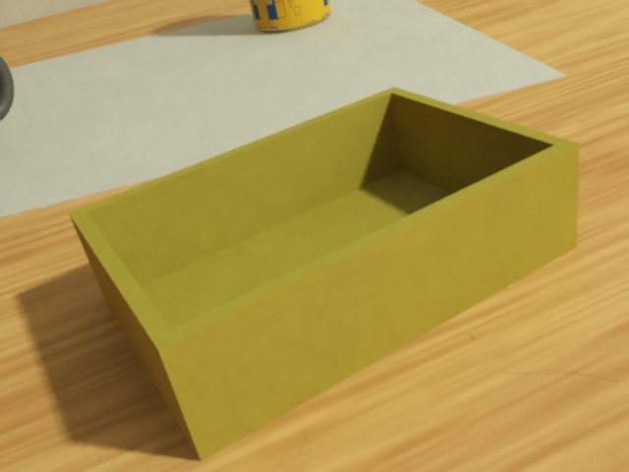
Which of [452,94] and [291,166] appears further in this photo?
[452,94]

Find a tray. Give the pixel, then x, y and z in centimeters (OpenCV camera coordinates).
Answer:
(307, 216), at (-0.3, -0.9, 29.6)

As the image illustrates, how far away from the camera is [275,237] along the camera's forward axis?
0.936ft

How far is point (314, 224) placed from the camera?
28.9cm

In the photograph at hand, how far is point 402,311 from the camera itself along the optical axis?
8.26 inches

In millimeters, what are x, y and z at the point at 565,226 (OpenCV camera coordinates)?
(90, -3, 237)

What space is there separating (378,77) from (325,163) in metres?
0.178

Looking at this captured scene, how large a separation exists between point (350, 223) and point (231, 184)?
5.3 centimetres

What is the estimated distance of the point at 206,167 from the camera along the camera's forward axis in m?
0.266

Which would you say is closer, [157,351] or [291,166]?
[157,351]

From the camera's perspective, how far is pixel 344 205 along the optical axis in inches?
11.78

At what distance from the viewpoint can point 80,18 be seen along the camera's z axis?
2.895 feet

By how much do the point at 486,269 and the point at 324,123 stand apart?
0.103 m

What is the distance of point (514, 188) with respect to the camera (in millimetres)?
216

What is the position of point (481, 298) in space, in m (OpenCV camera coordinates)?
(0.057, 0.021, 0.228)

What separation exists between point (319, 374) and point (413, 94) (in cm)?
14.5

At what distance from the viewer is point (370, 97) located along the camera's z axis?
29.9 cm

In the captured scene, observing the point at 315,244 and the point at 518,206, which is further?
the point at 315,244
